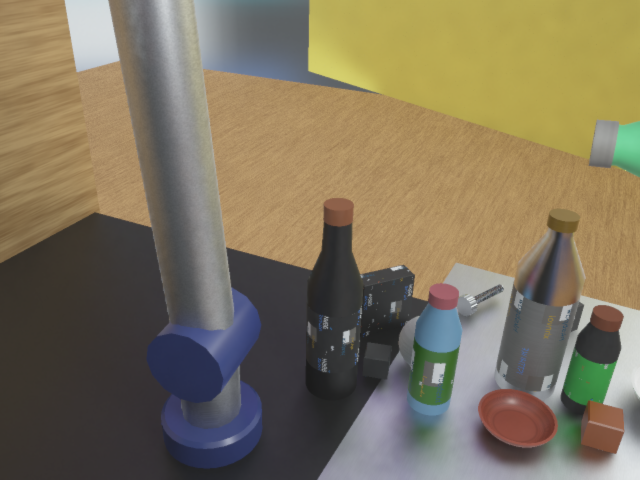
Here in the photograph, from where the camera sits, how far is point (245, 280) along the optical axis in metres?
0.90

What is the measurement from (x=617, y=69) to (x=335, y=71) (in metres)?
2.68

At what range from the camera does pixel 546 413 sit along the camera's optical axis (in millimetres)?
651

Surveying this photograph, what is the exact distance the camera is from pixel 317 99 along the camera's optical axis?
513.0 centimetres

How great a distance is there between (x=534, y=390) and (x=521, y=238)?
8.072 feet

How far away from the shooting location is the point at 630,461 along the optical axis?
61.4 cm

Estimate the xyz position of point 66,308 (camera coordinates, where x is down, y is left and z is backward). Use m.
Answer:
(0.094, 0.346, -0.823)

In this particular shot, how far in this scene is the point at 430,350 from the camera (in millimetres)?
623

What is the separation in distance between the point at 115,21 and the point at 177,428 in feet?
1.24

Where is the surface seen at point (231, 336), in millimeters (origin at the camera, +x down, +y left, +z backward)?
(89, 81, -553)

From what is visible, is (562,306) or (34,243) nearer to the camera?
(562,306)

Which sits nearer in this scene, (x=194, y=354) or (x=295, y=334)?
(x=194, y=354)

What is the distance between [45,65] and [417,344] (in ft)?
2.30

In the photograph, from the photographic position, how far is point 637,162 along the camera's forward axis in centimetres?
37.1

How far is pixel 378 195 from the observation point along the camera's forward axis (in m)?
3.42

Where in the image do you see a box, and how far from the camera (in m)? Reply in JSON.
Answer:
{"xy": [386, 299], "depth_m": 0.770}

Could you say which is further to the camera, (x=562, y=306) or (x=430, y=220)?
(x=430, y=220)

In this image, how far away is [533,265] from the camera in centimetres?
62.6
